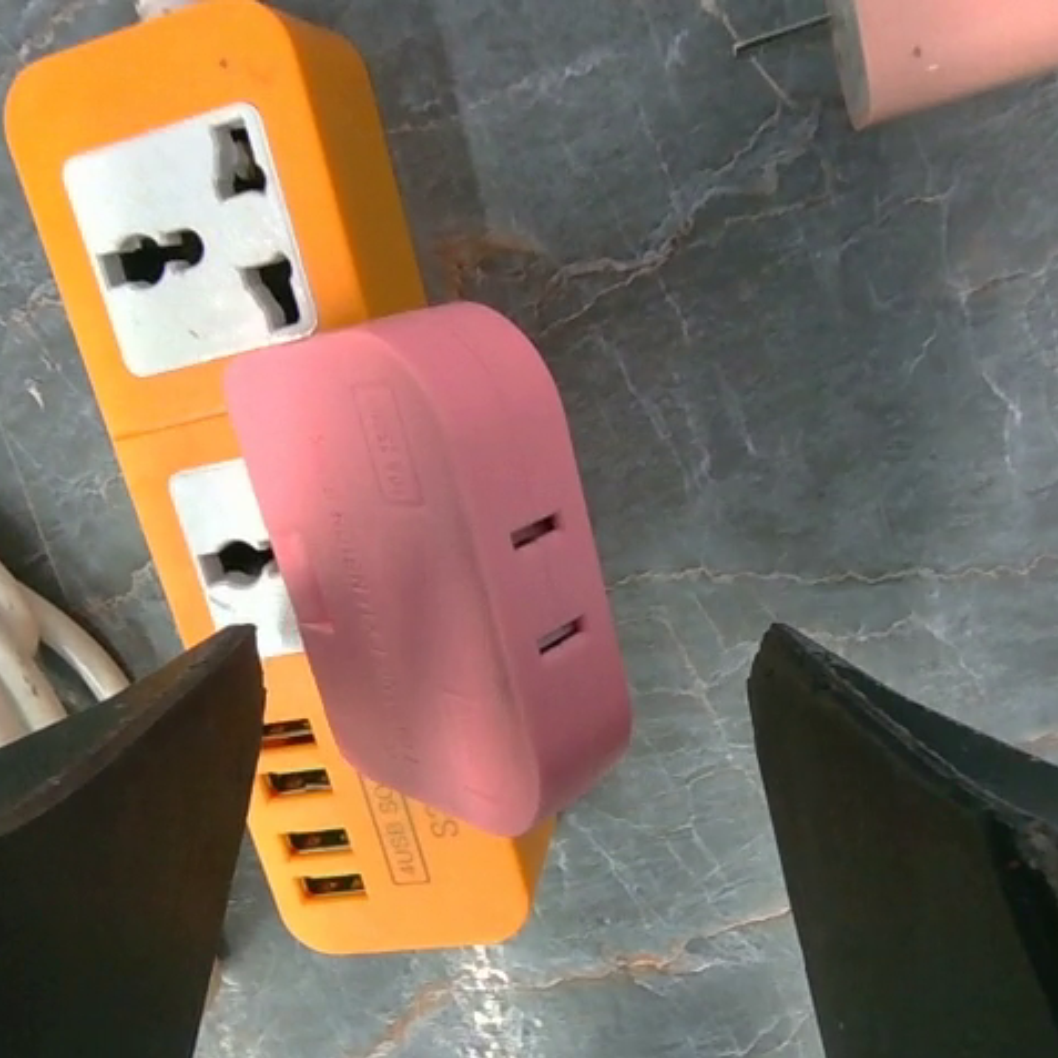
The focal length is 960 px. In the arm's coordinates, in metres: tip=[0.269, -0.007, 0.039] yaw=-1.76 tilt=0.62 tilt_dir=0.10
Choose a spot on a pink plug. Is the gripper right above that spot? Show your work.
Pink plug: pixel (435, 568)
Going straight down, the gripper lands at: (506, 643)
Error right in the picture: about -0.003 m
Error up in the picture: about 0.021 m
Picture right, in the arm's axes = (cos(yaw), sin(yaw)) = (cos(-1.76), sin(-1.76)) = (-0.188, -0.982)
Picture up, in the arm's axes = (-sin(yaw), cos(yaw)) = (0.982, -0.188)
Move = error right * picture right + error up * picture up = -0.003 * (-0.188, -0.982) + 0.021 * (0.982, -0.188) = (0.021, -0.001) m
Target = tip + move = (0.269, -0.007) + (0.021, -0.001) = (0.290, -0.008) m
Distance to move = sqrt(0.021^2 + (-0.001)^2) = 0.021 m
Lined up (within 0.02 m)? 0.021 >= 0.02, so no
